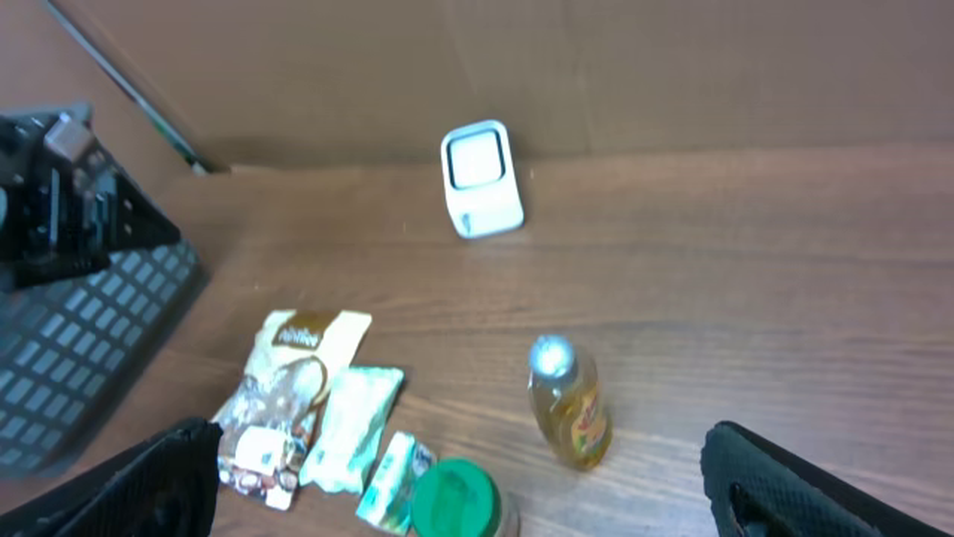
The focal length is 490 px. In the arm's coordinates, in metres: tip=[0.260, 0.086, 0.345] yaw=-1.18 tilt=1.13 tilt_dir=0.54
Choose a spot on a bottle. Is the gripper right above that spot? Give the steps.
Bottle: pixel (574, 422)
Spot straight below the gripper: below the image
Gap right in the image ≈ -0.001 m
Gap up in the image ≈ 0.098 m
Image right, in the arm's axes = (cos(yaw), sin(yaw)) = (cos(-1.18), sin(-1.18)) = (0.381, -0.925)
Image up, in the arm's axes = (-sin(yaw), cos(yaw)) = (0.925, 0.381)
Move = gap right × image right + gap up × image up = -0.001 × (0.381, -0.925) + 0.098 × (0.925, 0.381) = (0.090, 0.038) m
Target = tip + move = (0.260, 0.086) + (0.090, 0.038) = (0.350, 0.124) m
Length of the move = √(0.090² + 0.038²) = 0.098 m
Lined up (within 0.02 m)? 0.098 ≥ 0.02, so no
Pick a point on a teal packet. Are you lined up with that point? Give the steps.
Teal packet: pixel (409, 460)
Spot straight below the gripper: below the image
Gap right in the image ≈ -0.152 m
Gap up in the image ≈ 0.101 m
Image right, in the arm's axes = (cos(yaw), sin(yaw)) = (cos(-1.18), sin(-1.18)) = (0.381, -0.925)
Image up, in the arm's axes = (-sin(yaw), cos(yaw)) = (0.925, 0.381)
Move = gap right × image right + gap up × image up = -0.152 × (0.381, -0.925) + 0.101 × (0.925, 0.381) = (0.036, 0.179) m
Target = tip + move = (0.260, 0.086) + (0.036, 0.179) = (0.296, 0.265) m
Length of the move = √(0.036² + 0.179²) = 0.183 m
Lined up (within 0.02 m)? 0.183 ≥ 0.02, so no
